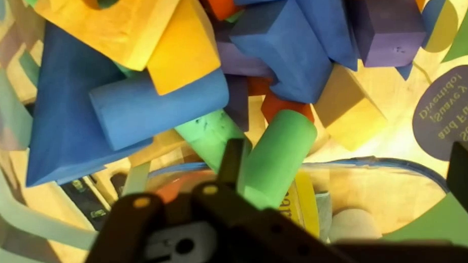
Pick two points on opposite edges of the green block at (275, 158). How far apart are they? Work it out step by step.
Actual span ≈ 3.6 cm
Edge pixels: (254, 147), (297, 170)
Apparent span = √((297 − 254)² + (170 − 147)²) = 49 px
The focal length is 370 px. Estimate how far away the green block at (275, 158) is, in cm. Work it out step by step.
Depth = focal length × actual span / apparent span = 370 × 3.6 / 49 = 27.2 cm
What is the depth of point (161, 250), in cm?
10.8
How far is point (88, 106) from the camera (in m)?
0.237
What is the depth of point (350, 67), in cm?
28.8
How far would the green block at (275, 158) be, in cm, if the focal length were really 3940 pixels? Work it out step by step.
Depth = focal length × actual span / apparent span = 3940 × 3.6 / 49 = 289.5 cm
